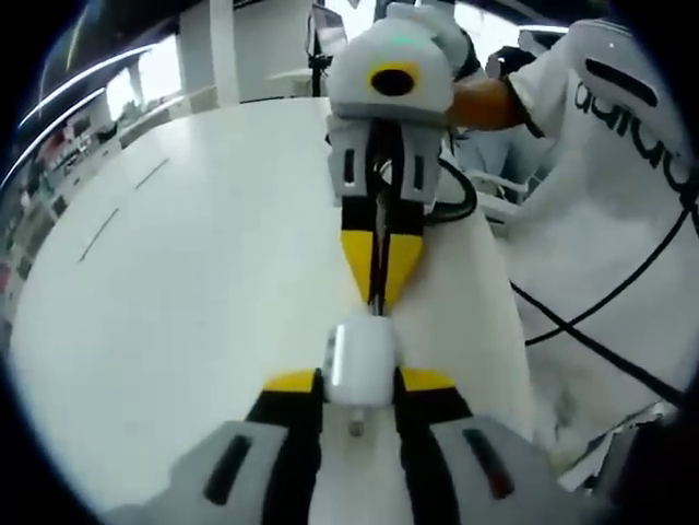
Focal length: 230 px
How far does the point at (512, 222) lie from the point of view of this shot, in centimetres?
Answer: 28.9cm
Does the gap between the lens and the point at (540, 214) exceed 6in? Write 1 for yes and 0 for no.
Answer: 1
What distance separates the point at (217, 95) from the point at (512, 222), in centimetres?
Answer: 452.3cm
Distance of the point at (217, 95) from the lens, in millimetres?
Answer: 2672mm
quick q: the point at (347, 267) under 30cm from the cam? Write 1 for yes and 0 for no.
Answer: 1
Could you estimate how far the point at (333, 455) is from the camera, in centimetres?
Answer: 9.4cm
